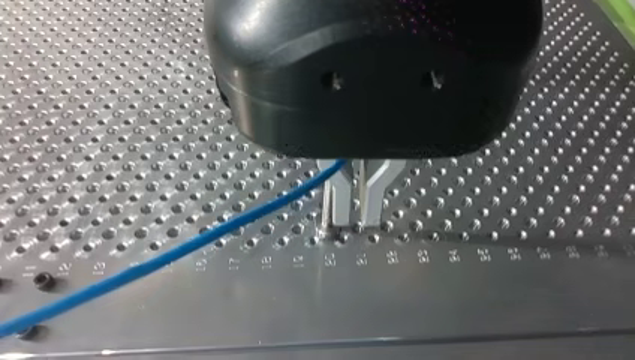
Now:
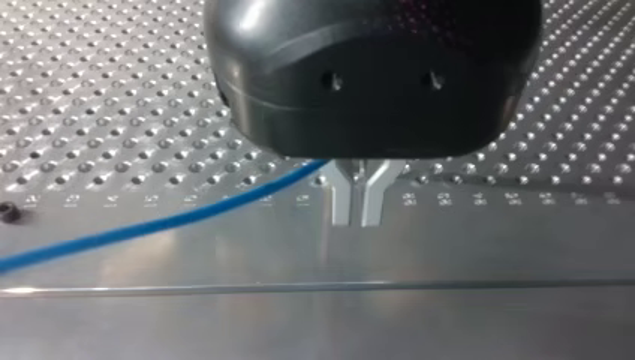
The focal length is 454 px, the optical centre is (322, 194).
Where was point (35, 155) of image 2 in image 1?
[64, 221]
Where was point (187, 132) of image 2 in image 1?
[196, 196]
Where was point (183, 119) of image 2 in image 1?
[192, 182]
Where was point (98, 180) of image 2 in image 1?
[120, 247]
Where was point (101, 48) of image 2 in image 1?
[116, 110]
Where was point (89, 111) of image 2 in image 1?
[108, 177]
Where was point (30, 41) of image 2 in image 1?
[51, 104]
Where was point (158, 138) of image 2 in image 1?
[170, 203]
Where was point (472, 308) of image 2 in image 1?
out of view
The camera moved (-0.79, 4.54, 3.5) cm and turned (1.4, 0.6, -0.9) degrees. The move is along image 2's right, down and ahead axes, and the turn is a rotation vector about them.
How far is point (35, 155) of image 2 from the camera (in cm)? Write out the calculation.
Match in image 1: (64, 221)
Lens distortion: small
With the camera's turn undone = (64, 221) rotated by (-1.4, -0.6, 0.9) degrees = (57, 228)
Disparity in y = 228 − 155 = 73 px
Pixels from centre = 228 − 194 = 34 px
Depth = (focal length × move down − pixels from centre × move ahead) / disparity = (454 × 4.54 − 34 × 3.5) / 73 = (2061.16 − 119) / 73 = 1942.16 / 73 = 26.6 cm
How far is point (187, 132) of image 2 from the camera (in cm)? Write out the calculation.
Match in image 1: (196, 196)
Lens distortion: small
With the camera's turn undone = (196, 196) rotated by (-1.4, -0.6, 0.9) degrees = (191, 205)
Disparity in y = 205 − 132 = 73 px
Pixels from centre = 205 − 194 = 11 px
Depth = (focal length × move down − pixels from centre × move ahead) / disparity = (454 × 4.54 − 11 × 3.5) / 73 = (2061.16 − 38.5) / 73 = 2022.66 / 73 = 27.7 cm
